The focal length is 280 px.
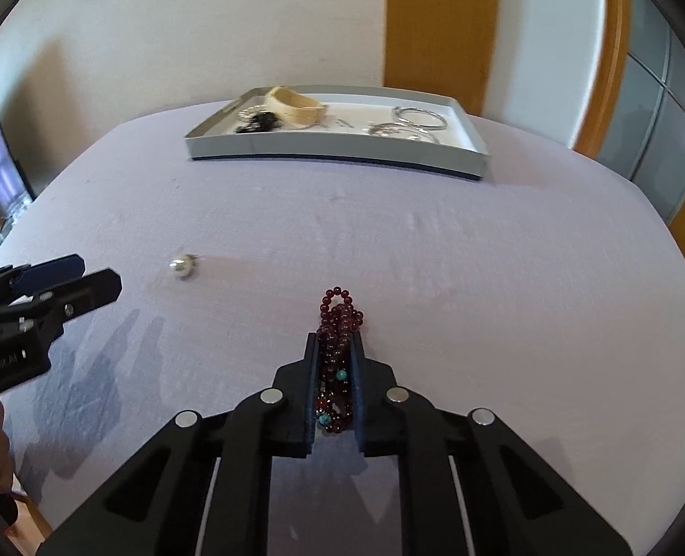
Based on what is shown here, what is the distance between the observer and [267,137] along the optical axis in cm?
22.1

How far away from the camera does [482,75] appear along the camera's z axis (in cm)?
29.4

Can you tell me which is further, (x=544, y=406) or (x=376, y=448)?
(x=544, y=406)

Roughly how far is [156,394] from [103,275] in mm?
66

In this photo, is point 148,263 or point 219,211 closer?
point 148,263

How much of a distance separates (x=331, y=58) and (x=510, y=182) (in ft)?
1.073

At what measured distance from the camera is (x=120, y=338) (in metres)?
0.125

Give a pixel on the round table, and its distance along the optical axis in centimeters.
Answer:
(493, 259), 16.5 centimeters

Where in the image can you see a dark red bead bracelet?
(341,319)

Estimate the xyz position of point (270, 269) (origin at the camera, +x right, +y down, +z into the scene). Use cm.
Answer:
(-4.2, -0.5, 15.8)

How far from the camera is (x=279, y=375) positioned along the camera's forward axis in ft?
0.295

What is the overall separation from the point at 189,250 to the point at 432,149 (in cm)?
20.4

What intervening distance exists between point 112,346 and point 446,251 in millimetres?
216

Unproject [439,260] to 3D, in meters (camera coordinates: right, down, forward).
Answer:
(0.059, -0.011, 0.163)

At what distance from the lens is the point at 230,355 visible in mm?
125

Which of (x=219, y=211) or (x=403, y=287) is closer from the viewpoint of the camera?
(x=403, y=287)

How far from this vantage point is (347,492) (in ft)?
0.291

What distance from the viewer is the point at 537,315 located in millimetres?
139

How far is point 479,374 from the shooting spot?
0.391ft
